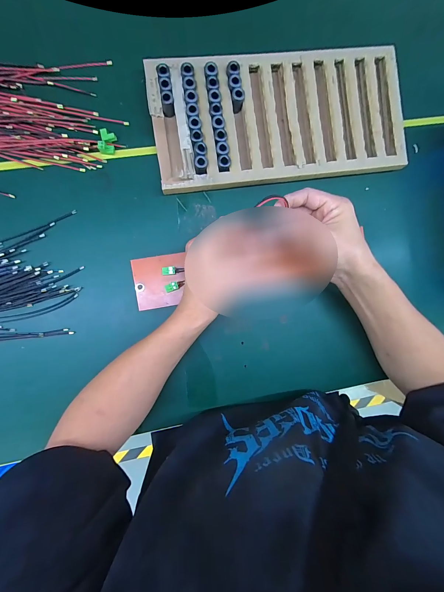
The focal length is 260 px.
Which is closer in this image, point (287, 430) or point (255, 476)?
point (255, 476)

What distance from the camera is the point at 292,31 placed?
66.4 cm

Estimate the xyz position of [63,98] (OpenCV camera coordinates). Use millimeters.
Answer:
(-214, -267, 348)

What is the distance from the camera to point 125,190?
36.1 centimetres

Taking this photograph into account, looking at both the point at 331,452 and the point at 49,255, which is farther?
the point at 49,255

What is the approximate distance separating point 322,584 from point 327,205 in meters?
0.326

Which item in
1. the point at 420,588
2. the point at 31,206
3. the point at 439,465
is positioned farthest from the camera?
the point at 31,206

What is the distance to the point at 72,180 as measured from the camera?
35.5 centimetres

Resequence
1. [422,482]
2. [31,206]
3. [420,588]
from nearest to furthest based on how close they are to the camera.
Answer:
[420,588]
[422,482]
[31,206]

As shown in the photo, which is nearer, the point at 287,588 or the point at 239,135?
the point at 287,588

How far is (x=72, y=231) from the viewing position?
1.167 feet

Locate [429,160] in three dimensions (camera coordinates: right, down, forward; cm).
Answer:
(32.9, -21.4, 40.8)

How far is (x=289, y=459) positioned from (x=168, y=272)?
25.2 cm

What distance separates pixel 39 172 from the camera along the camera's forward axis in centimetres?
34.8

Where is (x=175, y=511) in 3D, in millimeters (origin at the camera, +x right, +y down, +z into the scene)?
(-37, 169, 202)

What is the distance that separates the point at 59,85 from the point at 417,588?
1.903ft

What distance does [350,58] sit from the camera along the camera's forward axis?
0.375 meters

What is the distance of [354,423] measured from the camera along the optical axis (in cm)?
33.7

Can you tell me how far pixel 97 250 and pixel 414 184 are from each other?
0.492 metres

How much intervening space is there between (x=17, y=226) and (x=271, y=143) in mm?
366

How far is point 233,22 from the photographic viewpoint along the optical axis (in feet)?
2.012

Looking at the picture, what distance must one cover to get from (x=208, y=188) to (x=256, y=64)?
0.614ft

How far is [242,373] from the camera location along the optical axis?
1.278ft
